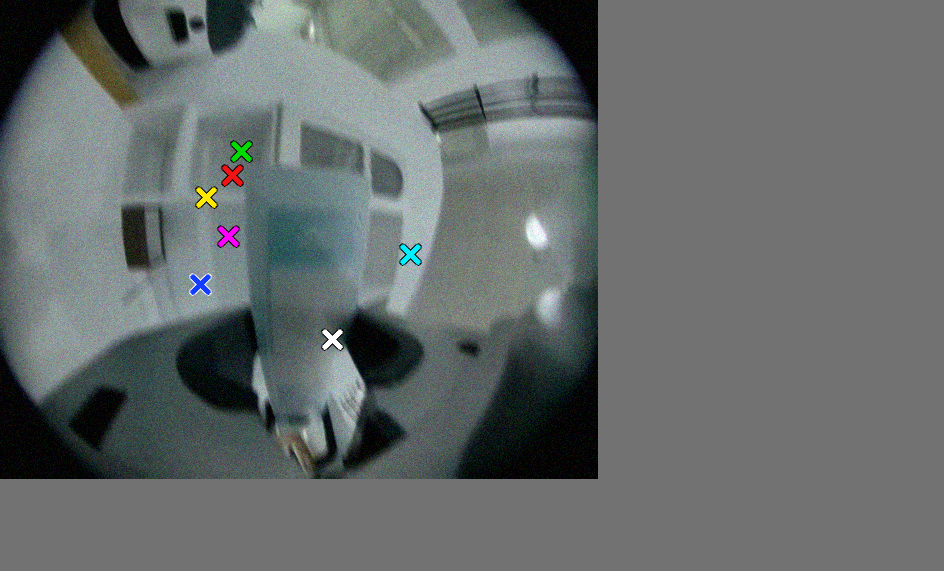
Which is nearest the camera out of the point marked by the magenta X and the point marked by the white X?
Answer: That's the point marked by the white X.
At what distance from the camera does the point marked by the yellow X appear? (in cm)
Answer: Depth: 30.2 centimetres.
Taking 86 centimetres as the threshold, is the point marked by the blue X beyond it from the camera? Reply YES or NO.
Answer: NO
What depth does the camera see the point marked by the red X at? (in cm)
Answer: Maybe 49.9 centimetres.
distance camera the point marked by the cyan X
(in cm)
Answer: About 111.4 centimetres from the camera.
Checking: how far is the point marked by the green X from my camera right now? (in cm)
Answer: Looks like 49.4 centimetres.
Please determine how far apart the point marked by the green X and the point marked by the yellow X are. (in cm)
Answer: 31.8 centimetres or so.
